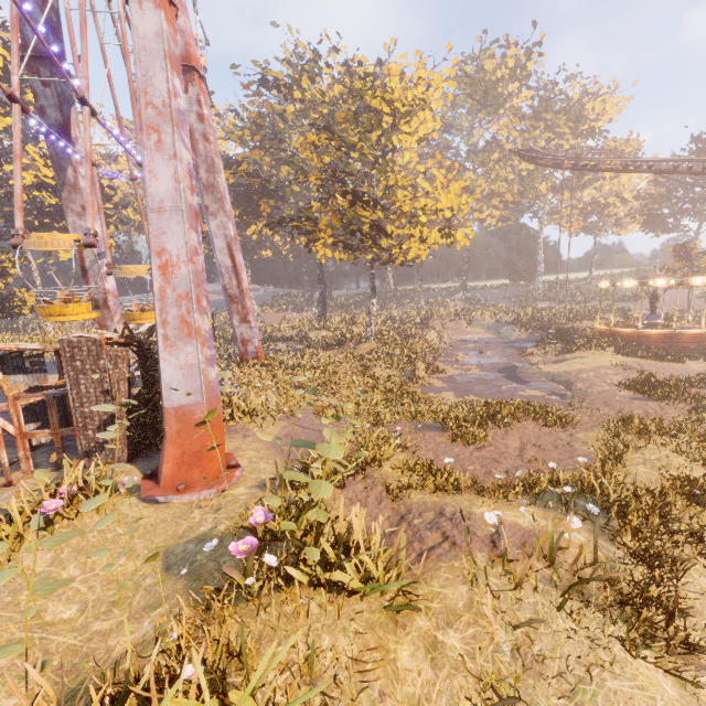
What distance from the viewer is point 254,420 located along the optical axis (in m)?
13.1

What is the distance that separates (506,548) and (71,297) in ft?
43.7

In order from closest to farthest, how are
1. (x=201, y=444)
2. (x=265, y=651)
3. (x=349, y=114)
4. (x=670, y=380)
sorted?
1. (x=265, y=651)
2. (x=201, y=444)
3. (x=670, y=380)
4. (x=349, y=114)

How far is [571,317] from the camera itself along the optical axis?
3822 cm

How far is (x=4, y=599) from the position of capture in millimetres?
6031

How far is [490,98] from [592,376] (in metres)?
55.8

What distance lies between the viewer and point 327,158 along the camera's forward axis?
85.0 ft

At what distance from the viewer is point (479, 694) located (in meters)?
4.52

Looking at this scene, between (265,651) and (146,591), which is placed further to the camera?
(146,591)

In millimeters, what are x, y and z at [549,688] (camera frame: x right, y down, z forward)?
(2515, 4289, 4508)

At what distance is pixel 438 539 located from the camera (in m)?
6.82

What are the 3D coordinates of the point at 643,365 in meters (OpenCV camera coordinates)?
(17.19, 0.75, 20.88)

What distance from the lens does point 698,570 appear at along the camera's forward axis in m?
6.06

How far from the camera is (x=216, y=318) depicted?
65250mm

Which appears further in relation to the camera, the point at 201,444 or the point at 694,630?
the point at 201,444

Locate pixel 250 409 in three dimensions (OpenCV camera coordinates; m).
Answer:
(-3.99, 2.22, 13.80)

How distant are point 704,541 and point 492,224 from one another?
6914 cm

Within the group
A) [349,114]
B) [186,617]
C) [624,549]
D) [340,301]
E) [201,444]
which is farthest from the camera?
[340,301]

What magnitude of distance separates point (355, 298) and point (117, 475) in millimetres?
69091

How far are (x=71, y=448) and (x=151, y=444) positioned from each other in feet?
11.5

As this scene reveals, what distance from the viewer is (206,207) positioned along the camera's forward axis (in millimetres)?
19016

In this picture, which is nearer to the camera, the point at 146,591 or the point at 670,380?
the point at 146,591

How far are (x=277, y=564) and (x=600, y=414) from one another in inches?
539
